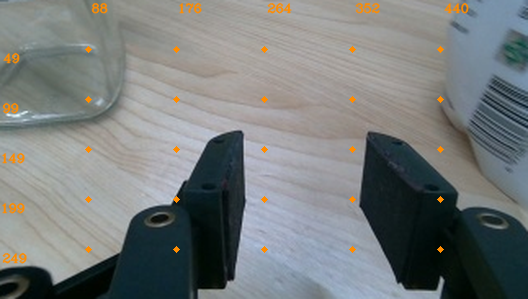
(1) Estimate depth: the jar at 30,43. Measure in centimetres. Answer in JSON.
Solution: {"result_cm": 22.0}
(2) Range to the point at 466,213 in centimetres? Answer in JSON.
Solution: {"result_cm": 6.9}
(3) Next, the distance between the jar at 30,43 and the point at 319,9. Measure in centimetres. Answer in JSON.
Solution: {"result_cm": 19.1}
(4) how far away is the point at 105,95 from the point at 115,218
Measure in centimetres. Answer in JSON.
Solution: {"result_cm": 7.7}
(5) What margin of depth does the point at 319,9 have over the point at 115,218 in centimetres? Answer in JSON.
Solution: {"result_cm": 11.4}
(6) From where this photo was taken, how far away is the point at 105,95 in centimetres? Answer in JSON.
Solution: {"result_cm": 19.1}
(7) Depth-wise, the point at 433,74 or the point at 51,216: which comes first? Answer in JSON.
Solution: {"result": "point at 51,216"}
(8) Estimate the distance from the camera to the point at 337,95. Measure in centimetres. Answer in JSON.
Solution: {"result_cm": 19.6}
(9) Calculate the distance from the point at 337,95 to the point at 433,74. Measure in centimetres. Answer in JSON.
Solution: {"result_cm": 6.6}
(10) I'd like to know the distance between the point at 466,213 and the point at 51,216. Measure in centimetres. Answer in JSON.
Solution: {"result_cm": 14.6}
